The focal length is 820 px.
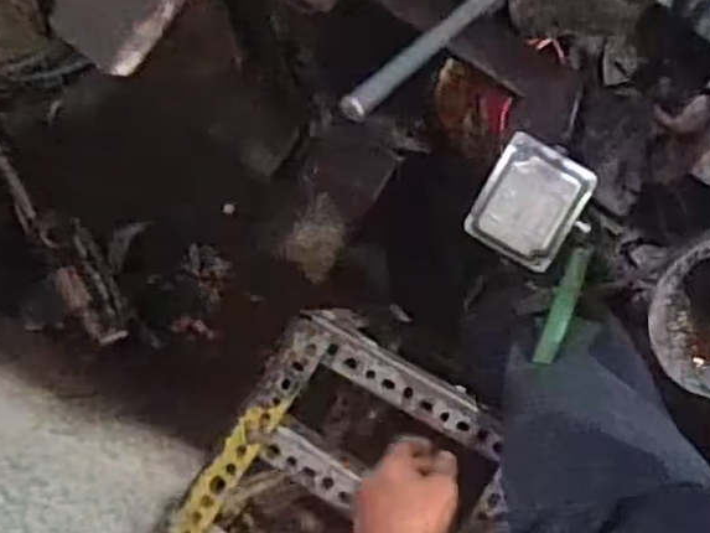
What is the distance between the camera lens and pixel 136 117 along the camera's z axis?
1301mm

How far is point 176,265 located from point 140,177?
138 millimetres

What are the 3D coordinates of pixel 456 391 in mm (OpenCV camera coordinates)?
(95, 113, 740)

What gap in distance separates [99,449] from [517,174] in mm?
785

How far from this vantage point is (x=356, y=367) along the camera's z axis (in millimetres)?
742

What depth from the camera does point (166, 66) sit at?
4.231 feet

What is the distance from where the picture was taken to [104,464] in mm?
1141

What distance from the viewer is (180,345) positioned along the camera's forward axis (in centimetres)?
137.0

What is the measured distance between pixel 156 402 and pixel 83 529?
0.389 meters

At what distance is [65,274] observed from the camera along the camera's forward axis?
1309 mm

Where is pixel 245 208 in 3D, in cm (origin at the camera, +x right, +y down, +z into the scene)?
(-15.2, -8.6, 135.6)

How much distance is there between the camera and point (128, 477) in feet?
3.694

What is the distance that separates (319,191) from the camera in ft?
3.818

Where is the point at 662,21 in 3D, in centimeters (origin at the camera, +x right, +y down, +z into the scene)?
(26.6, -21.4, 67.9)

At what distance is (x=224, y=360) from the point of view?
4.517 ft

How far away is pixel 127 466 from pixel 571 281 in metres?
0.740
